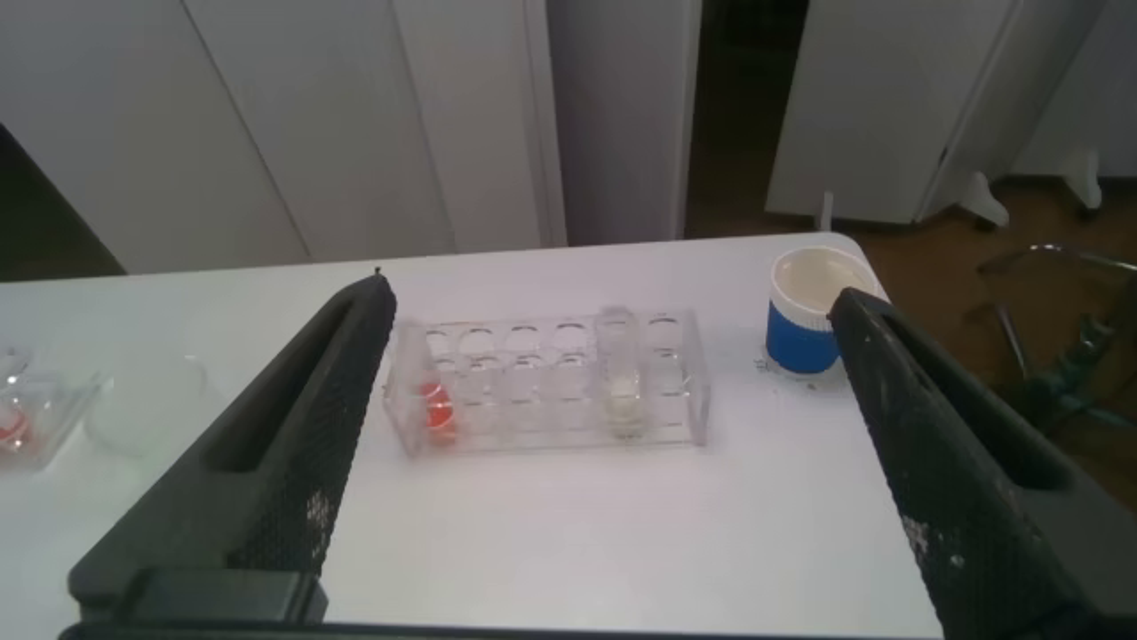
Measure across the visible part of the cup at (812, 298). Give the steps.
Physical span: about 10.1 cm
Opposite edges: (775, 361), (841, 251)
Span in the image = sqrt((841 - 775)^2 + (361 - 251)^2) = 128 px
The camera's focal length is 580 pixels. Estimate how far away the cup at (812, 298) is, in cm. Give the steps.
Depth = focal length * physical span / span in the image = 580 * 10.1 / 128 = 45.8 cm
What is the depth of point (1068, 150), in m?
1.634
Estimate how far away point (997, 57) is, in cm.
124.7
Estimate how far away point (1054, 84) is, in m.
1.523
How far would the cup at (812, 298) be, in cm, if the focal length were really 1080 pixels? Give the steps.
Depth = focal length * physical span / span in the image = 1080 * 10.1 / 128 = 85.2 cm
